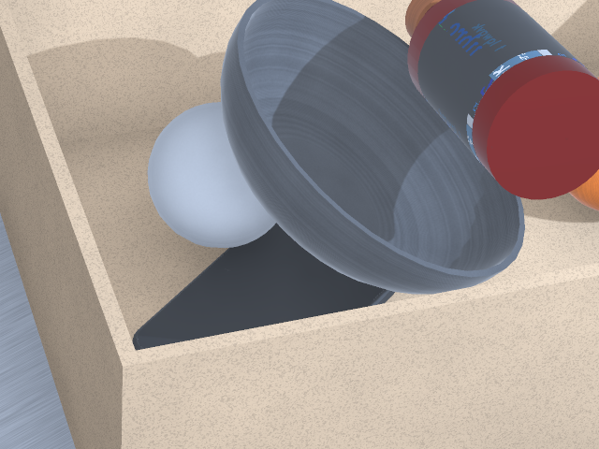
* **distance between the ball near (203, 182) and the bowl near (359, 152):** 3.2 inches
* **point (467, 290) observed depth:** 24.9 inches
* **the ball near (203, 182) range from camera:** 29.9 inches
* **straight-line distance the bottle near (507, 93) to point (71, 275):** 7.2 inches
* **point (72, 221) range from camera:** 25.3 inches
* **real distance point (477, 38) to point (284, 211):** 4.5 inches
